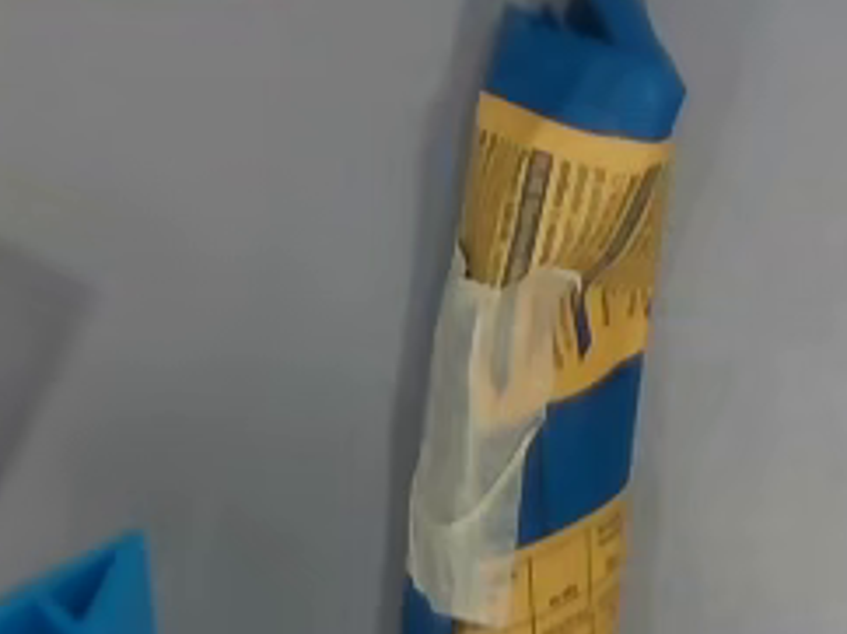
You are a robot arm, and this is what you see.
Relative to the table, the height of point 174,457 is 0 cm.
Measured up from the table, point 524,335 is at 3 cm.
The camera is 33 cm above the table.
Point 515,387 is 3 cm above the table.
